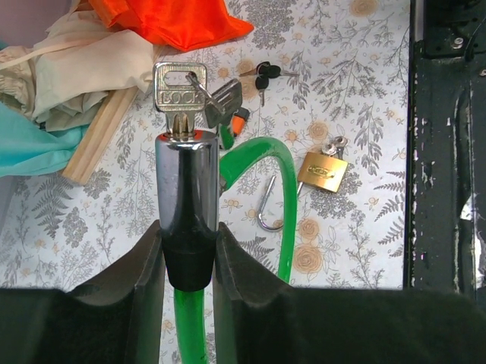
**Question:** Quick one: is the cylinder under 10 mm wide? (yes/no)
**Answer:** No.

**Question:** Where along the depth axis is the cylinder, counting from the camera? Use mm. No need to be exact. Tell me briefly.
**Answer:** The depth is 104 mm.

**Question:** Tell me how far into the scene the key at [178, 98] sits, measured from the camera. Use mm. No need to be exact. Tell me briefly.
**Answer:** Around 107 mm.

